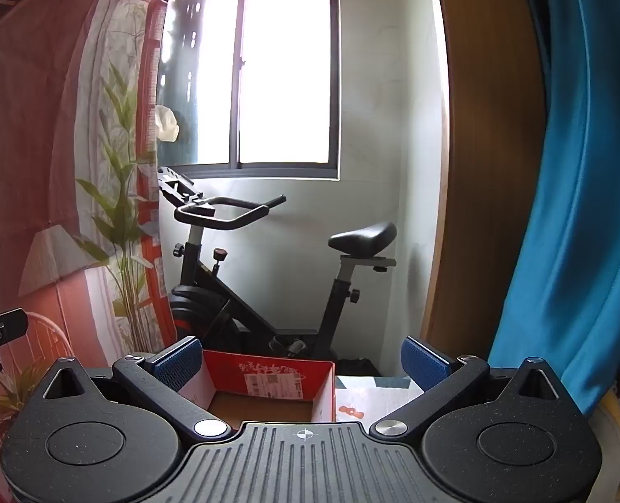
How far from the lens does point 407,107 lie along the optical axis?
110.0cm

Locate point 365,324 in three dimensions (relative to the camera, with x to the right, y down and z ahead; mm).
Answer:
(267, 348, 1431)

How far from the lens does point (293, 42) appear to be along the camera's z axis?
1256mm

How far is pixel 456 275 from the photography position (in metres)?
0.723

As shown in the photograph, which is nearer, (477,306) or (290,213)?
(477,306)

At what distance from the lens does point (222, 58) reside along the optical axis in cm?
129.9

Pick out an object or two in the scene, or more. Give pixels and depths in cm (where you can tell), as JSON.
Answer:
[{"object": "exercise bike", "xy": [251, 316], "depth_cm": 114.2}, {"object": "bright window", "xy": [270, 73]}, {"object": "red cardboard box", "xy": [267, 379], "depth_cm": 63.7}]

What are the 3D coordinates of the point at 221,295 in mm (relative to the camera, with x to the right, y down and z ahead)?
(-337, 166, 1133)

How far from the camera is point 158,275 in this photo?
965 millimetres

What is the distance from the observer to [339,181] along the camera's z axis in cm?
127.5

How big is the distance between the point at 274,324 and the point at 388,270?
0.595 meters

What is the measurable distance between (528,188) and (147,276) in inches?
45.26

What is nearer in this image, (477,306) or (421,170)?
(477,306)

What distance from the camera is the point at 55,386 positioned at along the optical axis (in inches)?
2.50

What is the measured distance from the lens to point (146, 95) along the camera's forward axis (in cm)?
78.3

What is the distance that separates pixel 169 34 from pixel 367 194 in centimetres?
142.4

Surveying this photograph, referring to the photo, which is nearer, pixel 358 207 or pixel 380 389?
pixel 380 389

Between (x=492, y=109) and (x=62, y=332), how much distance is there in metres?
1.146
